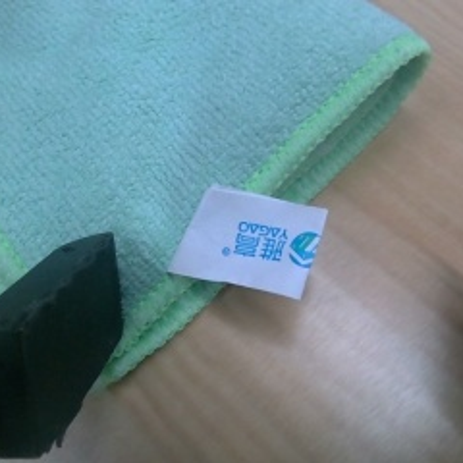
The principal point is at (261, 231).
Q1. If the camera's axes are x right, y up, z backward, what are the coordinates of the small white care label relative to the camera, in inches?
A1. (-0.1, 0.0, -3.5)

